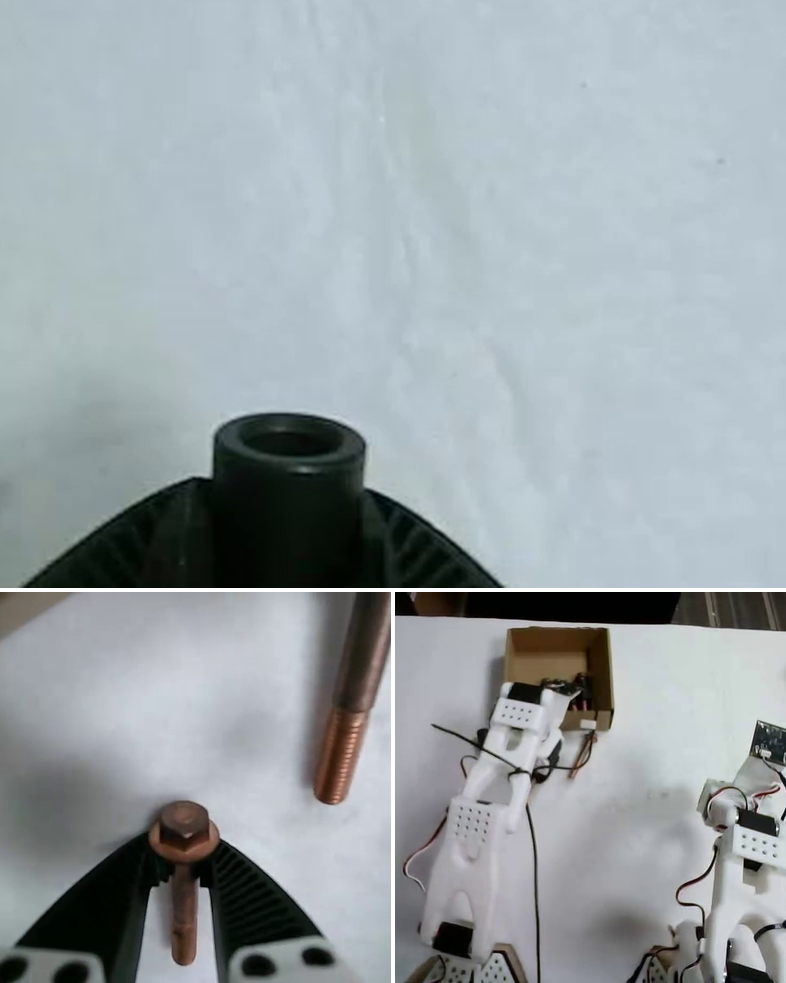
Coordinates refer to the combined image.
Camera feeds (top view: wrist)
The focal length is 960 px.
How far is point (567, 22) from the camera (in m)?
0.189
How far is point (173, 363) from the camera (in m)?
0.184
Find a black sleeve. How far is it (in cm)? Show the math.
Position in the image: (289, 571)
Endpoints: (215, 569), (362, 573)
Span in pixels = √((362 − 215)² + (573 − 569)²) = 147 px
True span ≈ 2.0 cm
Distance from the camera = focal length × true span / span in pixels = 960 × 2.0 / 147 = 13.1 cm
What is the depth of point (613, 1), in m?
0.189
